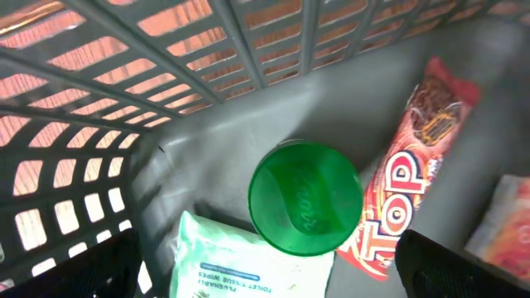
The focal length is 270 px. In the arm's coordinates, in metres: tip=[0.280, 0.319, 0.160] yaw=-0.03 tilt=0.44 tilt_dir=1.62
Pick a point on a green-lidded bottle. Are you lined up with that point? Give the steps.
Green-lidded bottle: pixel (305, 198)
Spot straight below the gripper: (269, 207)
Offset right in the picture ~ 0.021 m
Offset up in the picture ~ 0.006 m
Picture right, in the arm's axes = (cos(yaw), sin(yaw)) = (cos(-0.03), sin(-0.03)) = (1.000, -0.030)
Picture up, in the arm's axes = (-sin(yaw), cos(yaw)) = (0.030, 1.000)
Move = offset right * picture right + offset up * picture up = 0.021 * (1.000, -0.030) + 0.006 * (0.030, 1.000) = (0.021, 0.005) m
New position = tip + move = (0.280, 0.319) + (0.021, 0.005) = (0.301, 0.324) m
Length of the move = sqrt(0.021**2 + 0.005**2) = 0.022 m
Lined up (within 0.02 m)? 0.022 >= 0.02, so no
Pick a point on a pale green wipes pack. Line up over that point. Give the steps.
Pale green wipes pack: pixel (240, 269)
Spot straight below the gripper: (269, 207)
Offset right in the picture ~ -0.024 m
Offset up in the picture ~ -0.067 m
Picture right, in the arm's axes = (cos(yaw), sin(yaw)) = (cos(-0.03), sin(-0.03)) = (1.000, -0.030)
Picture up, in the arm's axes = (-sin(yaw), cos(yaw)) = (0.030, 1.000)
Move = offset right * picture right + offset up * picture up = -0.024 * (1.000, -0.030) + (-0.067) * (0.030, 1.000) = (-0.026, -0.066) m
New position = tip + move = (0.280, 0.319) + (-0.026, -0.066) = (0.254, 0.253) m
Length of the move = sqrt((-0.026)**2 + (-0.066)**2) = 0.071 m
Lined up before moving (within 0.02 m)? 0.071 >= 0.02, so no
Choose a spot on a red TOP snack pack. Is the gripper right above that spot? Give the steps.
Red TOP snack pack: pixel (406, 182)
Spot straight below the gripper: (269, 207)
Offset right in the picture ~ 0.106 m
Offset up in the picture ~ 0.006 m
Picture right, in the arm's axes = (cos(yaw), sin(yaw)) = (cos(-0.03), sin(-0.03)) = (1.000, -0.030)
Picture up, in the arm's axes = (-sin(yaw), cos(yaw)) = (0.030, 1.000)
Move = offset right * picture right + offset up * picture up = 0.106 * (1.000, -0.030) + 0.006 * (0.030, 1.000) = (0.106, 0.003) m
New position = tip + move = (0.280, 0.319) + (0.106, 0.003) = (0.386, 0.322) m
Length of the move = sqrt(0.106**2 + 0.003**2) = 0.106 m
Lined up (within 0.02 m)? 0.106 >= 0.02, so no
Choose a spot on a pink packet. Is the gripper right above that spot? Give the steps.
Pink packet: pixel (507, 223)
Spot straight below the gripper: (269, 207)
Offset right in the picture ~ 0.179 m
Offset up in the picture ~ -0.024 m
Picture right, in the arm's axes = (cos(yaw), sin(yaw)) = (cos(-0.03), sin(-0.03)) = (1.000, -0.030)
Picture up, in the arm's axes = (-sin(yaw), cos(yaw)) = (0.030, 1.000)
Move = offset right * picture right + offset up * picture up = 0.179 * (1.000, -0.030) + (-0.024) * (0.030, 1.000) = (0.178, -0.029) m
New position = tip + move = (0.280, 0.319) + (0.178, -0.029) = (0.458, 0.290) m
Length of the move = sqrt(0.178**2 + (-0.029)**2) = 0.180 m
Lined up (within 0.02 m)? 0.180 >= 0.02, so no
